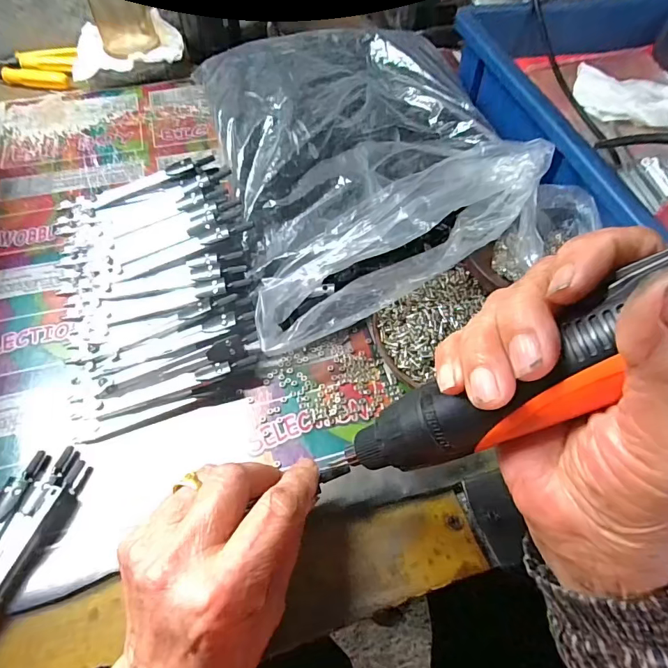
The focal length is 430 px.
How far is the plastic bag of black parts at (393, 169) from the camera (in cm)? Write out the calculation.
Endpoints: (245, 220), (554, 148)
Actual span ~ 27.1 cm
Apparent span = sqrt((554 - 245)**2 + (220 - 148)**2) = 317 px
Distance = focal length * actual span / apparent span = 430 * 27.1 / 317 = 36.8 cm
